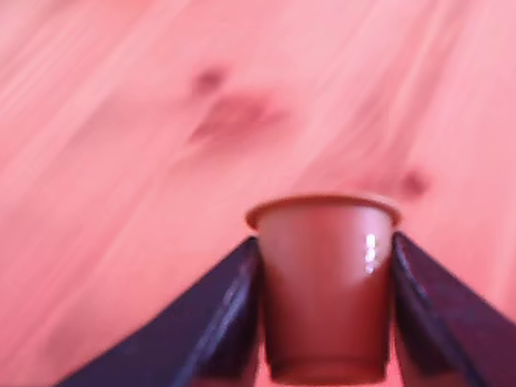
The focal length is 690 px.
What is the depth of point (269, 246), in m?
0.118
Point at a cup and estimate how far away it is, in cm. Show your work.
Pixel: (326, 243)
Endpoints: (324, 195), (324, 384)
Size in pixels = 384 - 195 = 189 px
Real size ≈ 2.9 cm
Distance from the camera = focal length · real size / size in pixels = 690 · 2.9 / 189 = 10.6 cm
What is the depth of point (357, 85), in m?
0.335
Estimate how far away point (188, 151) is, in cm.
30.3
